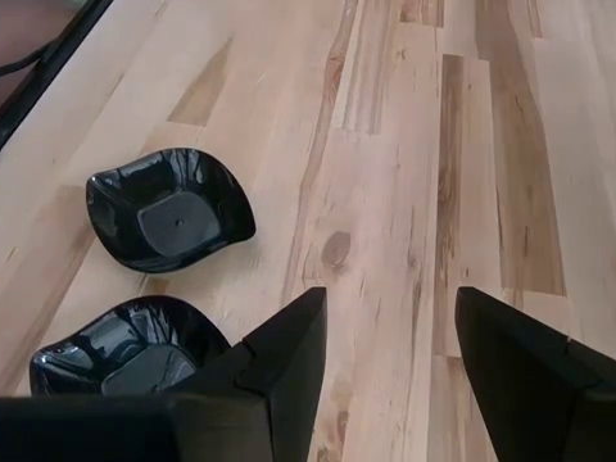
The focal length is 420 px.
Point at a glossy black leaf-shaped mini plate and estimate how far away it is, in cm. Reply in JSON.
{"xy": [168, 207], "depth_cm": 27.8}
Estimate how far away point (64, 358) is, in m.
0.21
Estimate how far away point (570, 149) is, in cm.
33.9
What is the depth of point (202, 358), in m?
0.22
